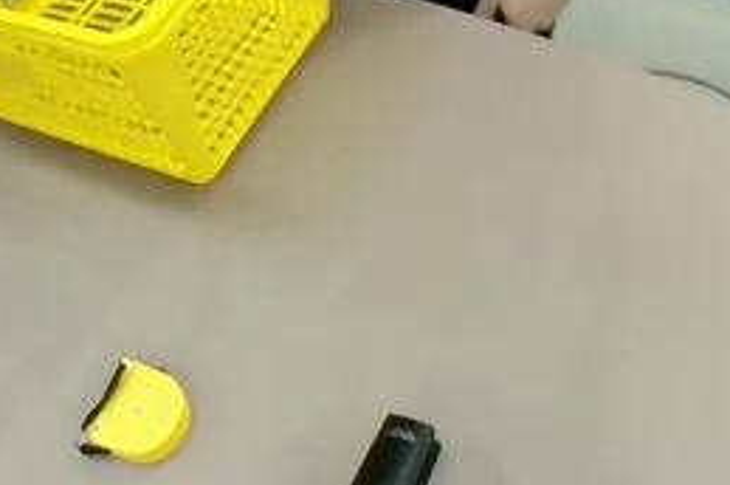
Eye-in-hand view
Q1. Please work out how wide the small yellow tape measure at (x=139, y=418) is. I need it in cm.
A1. about 5.5 centimeters

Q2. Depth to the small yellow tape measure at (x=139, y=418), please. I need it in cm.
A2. about 62.3 centimeters

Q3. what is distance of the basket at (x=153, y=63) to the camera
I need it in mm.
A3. about 591 millimeters

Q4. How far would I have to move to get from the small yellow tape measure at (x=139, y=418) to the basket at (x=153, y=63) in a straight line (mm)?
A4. about 215 millimeters

